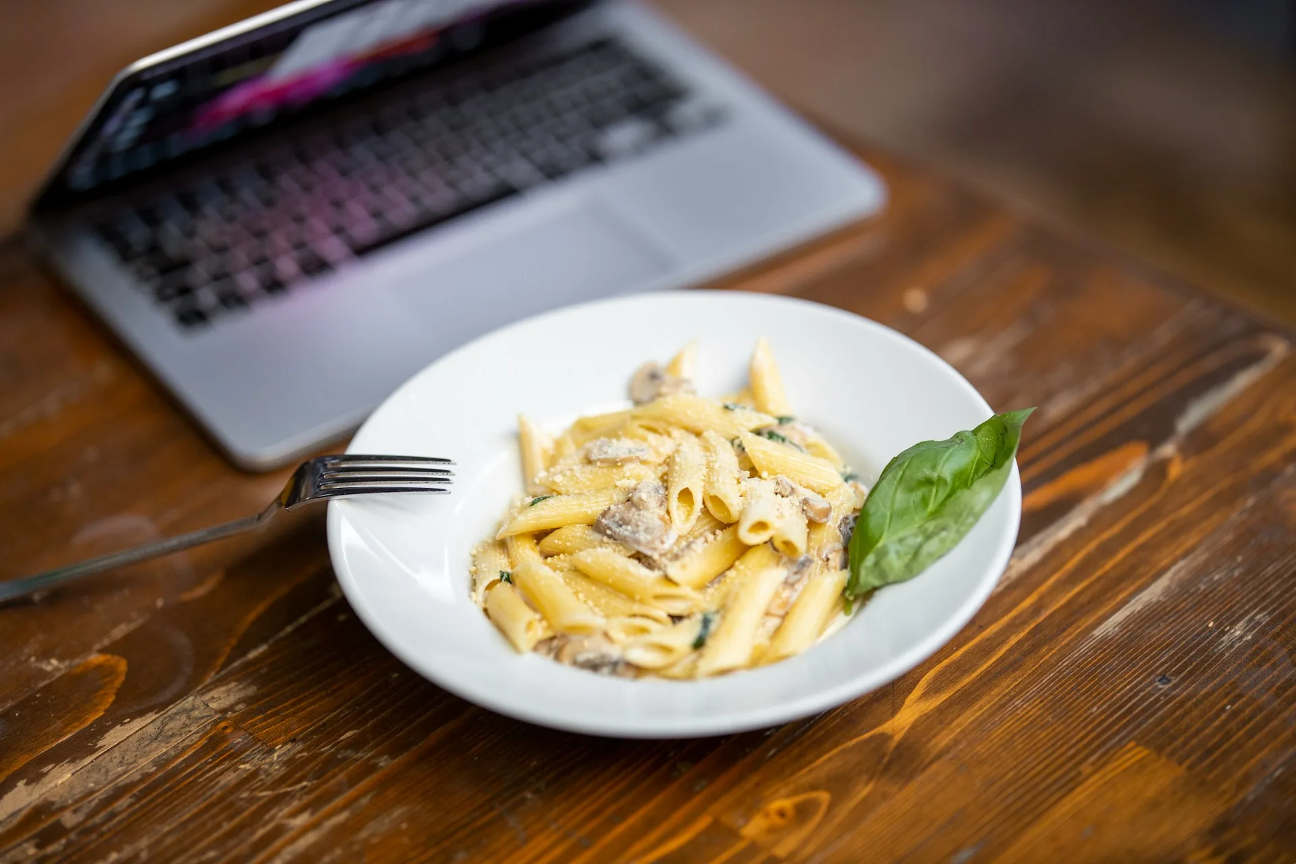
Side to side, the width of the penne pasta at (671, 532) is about 141 millimeters.
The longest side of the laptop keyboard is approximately 282 millimeters.
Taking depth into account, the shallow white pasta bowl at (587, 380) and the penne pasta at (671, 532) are 110 millimeters apart.
